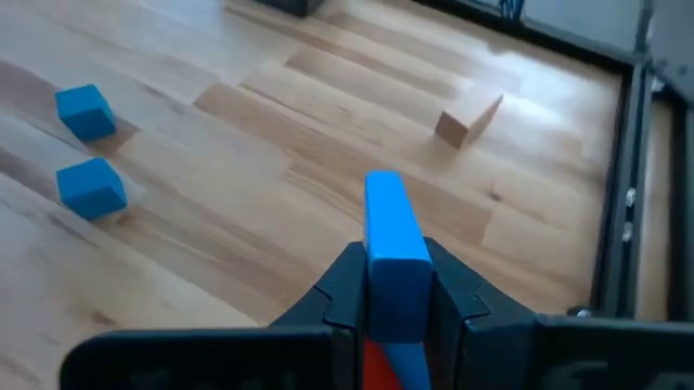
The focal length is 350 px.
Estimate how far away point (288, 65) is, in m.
0.367
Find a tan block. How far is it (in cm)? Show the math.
Position in the image: (466, 117)
Opposite edges: (445, 139), (493, 91)
Size in pixels = sqrt((493 - 445)^2 + (139 - 91)^2) = 68 px
Real size: about 6.4 cm
Depth = focal length * real size / size in pixels = 350 * 6.4 / 68 = 32.9 cm
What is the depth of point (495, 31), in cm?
42.5
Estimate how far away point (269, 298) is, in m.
0.248
